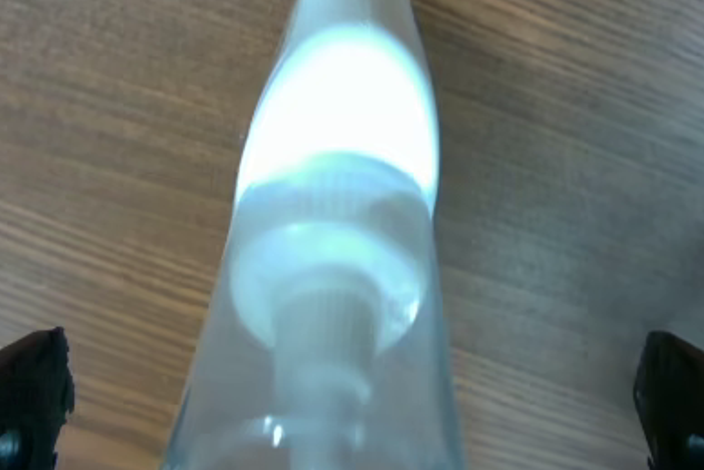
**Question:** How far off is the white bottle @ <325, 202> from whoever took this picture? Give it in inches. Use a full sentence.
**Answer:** The white bottle @ <325, 202> lies at roughly 3.0 inches from the camera.

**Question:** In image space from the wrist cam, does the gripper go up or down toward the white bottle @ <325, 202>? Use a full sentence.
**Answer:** For the jaws to point directly at the white bottle @ <325, 202>, the camera frame direction is up.

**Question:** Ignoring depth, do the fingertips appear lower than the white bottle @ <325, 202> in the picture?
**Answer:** Yes.

